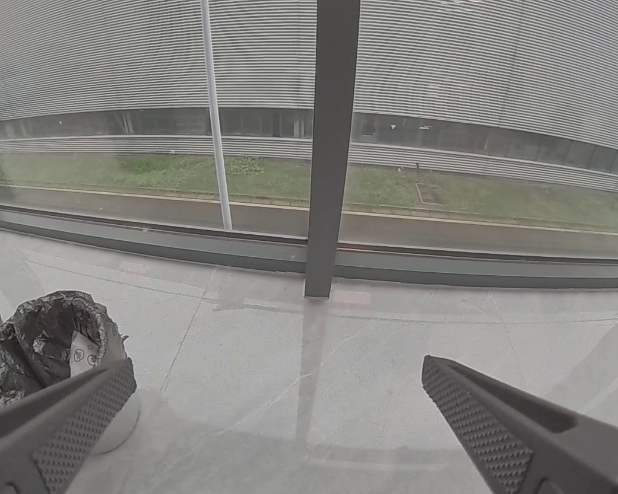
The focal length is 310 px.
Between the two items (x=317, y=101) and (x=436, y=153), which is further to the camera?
(x=436, y=153)

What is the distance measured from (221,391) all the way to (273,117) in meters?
0.61

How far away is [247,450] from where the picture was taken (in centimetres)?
52.0

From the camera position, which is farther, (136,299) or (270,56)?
(136,299)

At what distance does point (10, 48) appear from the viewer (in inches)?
20.74

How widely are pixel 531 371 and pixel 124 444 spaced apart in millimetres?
891

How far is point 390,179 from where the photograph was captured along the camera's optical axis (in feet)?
2.40

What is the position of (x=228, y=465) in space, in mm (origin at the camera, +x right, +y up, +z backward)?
(-134, -403, -495)

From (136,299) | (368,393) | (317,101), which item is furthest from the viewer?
(136,299)

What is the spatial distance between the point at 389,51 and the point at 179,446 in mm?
871

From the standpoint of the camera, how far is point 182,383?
603 mm

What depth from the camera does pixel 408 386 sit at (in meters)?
0.63

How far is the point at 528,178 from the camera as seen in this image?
27.34 inches

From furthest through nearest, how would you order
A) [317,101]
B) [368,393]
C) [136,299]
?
[136,299], [368,393], [317,101]

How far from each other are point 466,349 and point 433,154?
1.518ft

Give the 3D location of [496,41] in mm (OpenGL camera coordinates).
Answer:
(397, 401, -501)

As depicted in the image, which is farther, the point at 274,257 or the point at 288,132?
the point at 274,257

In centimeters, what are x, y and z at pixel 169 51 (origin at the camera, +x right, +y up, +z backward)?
(-31.2, 44.1, -57.1)

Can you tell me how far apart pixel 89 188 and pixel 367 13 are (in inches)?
36.78

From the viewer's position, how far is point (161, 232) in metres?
0.89

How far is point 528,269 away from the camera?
0.82 meters

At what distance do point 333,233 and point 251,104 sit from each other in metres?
0.35

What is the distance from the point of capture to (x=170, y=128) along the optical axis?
0.70 metres
